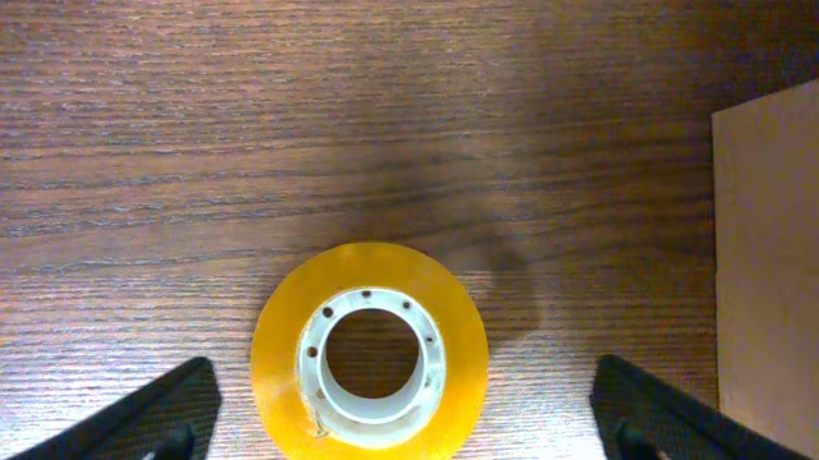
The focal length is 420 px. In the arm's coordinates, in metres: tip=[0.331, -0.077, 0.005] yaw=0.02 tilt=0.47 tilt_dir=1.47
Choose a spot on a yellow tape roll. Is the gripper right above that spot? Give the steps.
Yellow tape roll: pixel (463, 364)
Where the gripper would land: (405, 367)
Error right in the picture: about 0.013 m
Error up in the picture: about 0.003 m
Picture right, in the arm's axes = (cos(yaw), sin(yaw)) = (cos(0.02), sin(0.02)) = (1.000, 0.020)
Picture up, in the arm's axes = (-sin(yaw), cos(yaw)) = (-0.020, 1.000)
Move = error right * picture right + error up * picture up = 0.013 * (1.000, 0.020) + 0.003 * (-0.020, 1.000) = (0.013, 0.003) m
Target = tip + move = (0.331, -0.077) + (0.013, 0.003) = (0.344, -0.074) m
Distance to move = sqrt(0.013^2 + 0.003^2) = 0.013 m
Lined up (within 0.02 m)? 0.013 < 0.02, so yes
